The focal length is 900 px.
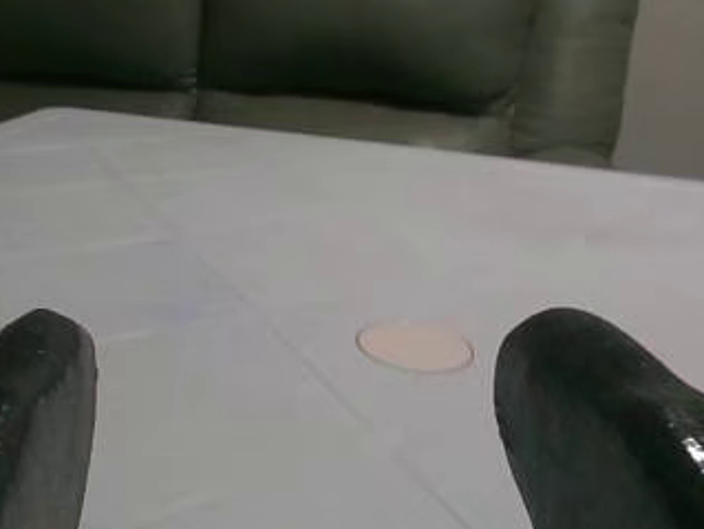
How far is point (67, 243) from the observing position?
44.5 cm

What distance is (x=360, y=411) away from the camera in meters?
0.317

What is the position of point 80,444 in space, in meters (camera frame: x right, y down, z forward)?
(-0.029, 0.020, 0.093)

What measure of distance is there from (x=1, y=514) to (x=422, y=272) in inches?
15.83

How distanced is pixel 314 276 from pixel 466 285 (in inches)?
2.93

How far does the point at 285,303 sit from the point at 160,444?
133 millimetres

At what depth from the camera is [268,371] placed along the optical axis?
1.102 feet

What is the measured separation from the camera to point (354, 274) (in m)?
0.448

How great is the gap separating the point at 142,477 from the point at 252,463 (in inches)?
1.40

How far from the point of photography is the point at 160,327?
1.189 ft

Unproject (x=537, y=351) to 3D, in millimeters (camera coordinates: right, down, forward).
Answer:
(20, 10, 100)

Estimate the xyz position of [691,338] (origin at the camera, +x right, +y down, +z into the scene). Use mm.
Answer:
(149, 34, 418)

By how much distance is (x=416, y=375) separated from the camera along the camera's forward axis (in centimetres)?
34.7

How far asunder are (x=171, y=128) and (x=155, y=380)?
0.464 meters

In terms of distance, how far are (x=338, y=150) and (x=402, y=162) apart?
0.177 ft

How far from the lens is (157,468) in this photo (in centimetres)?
26.5

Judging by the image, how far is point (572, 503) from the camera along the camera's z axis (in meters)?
0.087

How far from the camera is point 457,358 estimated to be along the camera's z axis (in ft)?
1.202
